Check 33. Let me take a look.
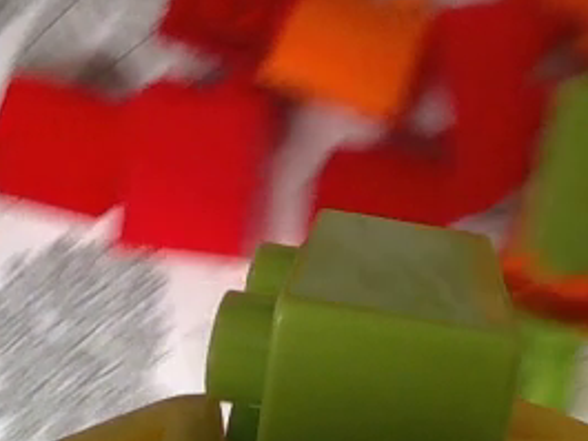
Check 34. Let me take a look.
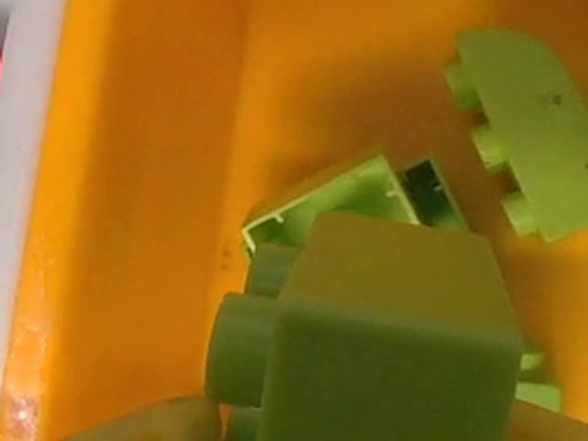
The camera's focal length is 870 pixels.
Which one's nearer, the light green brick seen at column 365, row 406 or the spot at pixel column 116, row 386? The light green brick seen at column 365, row 406 is closer to the camera.
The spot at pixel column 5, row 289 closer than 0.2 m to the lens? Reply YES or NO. YES
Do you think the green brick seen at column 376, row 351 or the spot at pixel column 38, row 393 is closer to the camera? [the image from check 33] The green brick seen at column 376, row 351, I think.
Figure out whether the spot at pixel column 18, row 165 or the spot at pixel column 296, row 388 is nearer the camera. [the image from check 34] The spot at pixel column 296, row 388 is closer.
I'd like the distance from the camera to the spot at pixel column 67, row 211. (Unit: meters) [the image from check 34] 0.150 m from the camera.
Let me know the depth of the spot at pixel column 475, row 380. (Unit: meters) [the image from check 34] It's roughly 0.068 m from the lens.
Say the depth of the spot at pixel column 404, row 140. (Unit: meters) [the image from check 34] 0.213 m or so.
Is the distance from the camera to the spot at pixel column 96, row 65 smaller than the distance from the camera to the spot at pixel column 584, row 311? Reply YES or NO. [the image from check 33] NO
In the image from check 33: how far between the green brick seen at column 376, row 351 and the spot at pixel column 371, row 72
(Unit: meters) Somewhere around 0.133 m.
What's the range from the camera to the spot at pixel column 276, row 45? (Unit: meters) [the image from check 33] Somewhere near 0.197 m.
